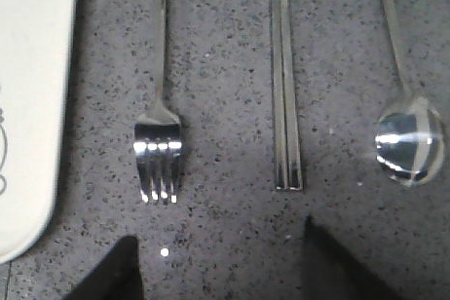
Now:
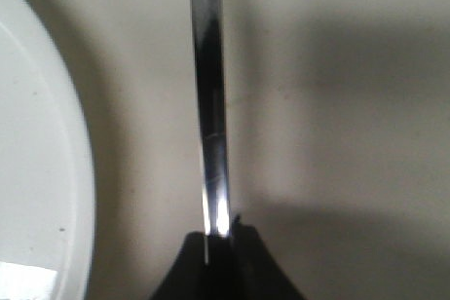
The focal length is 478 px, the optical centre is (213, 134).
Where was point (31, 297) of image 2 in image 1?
out of view
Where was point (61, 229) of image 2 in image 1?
out of view
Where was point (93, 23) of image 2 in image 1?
out of view
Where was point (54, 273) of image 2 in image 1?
out of view
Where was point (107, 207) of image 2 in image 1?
out of view
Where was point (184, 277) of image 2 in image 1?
on the gripper
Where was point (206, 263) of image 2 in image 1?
on the gripper
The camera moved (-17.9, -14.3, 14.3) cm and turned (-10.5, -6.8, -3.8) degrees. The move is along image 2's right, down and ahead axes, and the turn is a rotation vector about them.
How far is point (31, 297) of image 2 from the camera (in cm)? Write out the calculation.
Match in image 1: out of view, so can't triangulate
Depth by eye ≈ 13.9 cm
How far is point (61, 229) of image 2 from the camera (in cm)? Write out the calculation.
Match in image 1: out of view, so can't triangulate
Depth by eye ≈ 14.1 cm
